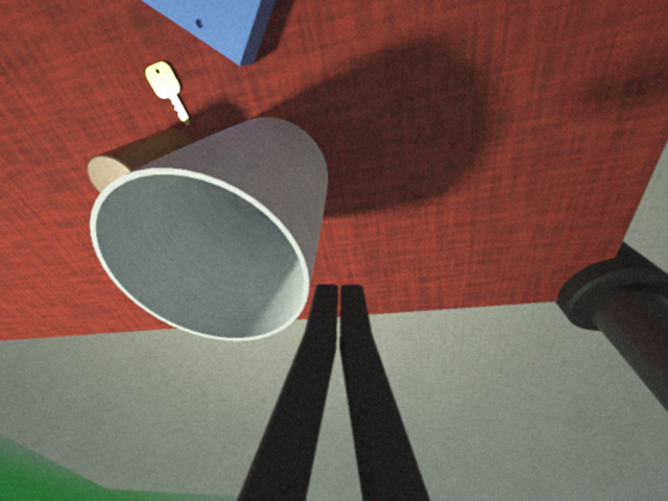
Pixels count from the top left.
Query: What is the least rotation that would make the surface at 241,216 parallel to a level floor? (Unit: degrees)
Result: 87
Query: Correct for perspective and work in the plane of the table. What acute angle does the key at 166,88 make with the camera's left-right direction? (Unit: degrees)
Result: 73
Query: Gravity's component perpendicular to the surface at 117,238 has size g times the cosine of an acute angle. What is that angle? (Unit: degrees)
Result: 89
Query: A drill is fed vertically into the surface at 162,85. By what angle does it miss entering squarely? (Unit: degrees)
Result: 0
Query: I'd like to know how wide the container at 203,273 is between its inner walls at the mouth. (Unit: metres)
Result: 0.10
